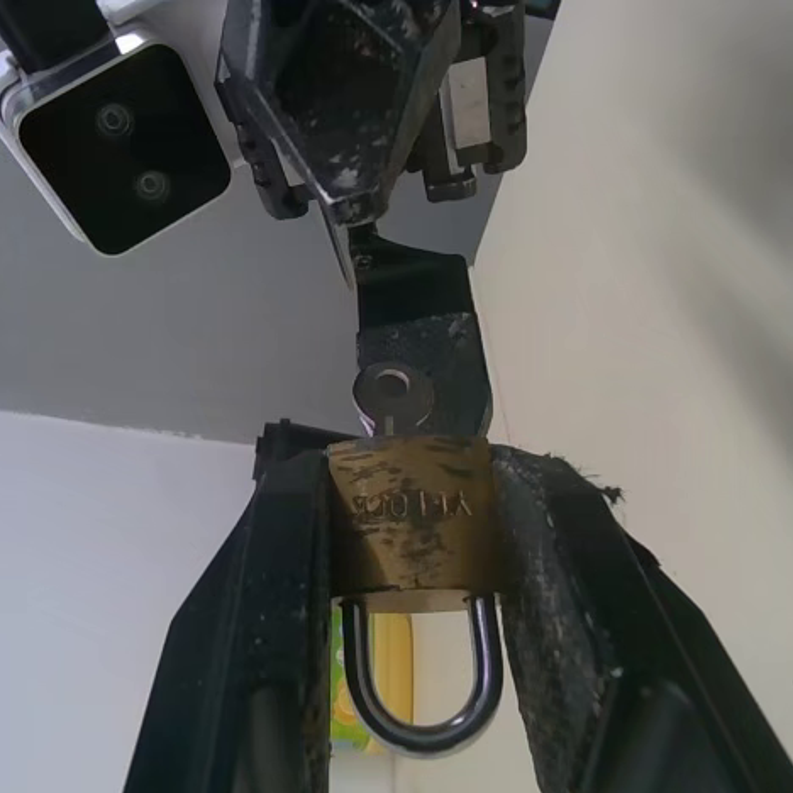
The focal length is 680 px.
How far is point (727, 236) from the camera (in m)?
0.260
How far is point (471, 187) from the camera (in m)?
0.159
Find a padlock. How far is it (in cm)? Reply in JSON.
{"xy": [417, 532], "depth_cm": 8.5}
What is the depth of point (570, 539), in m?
0.069
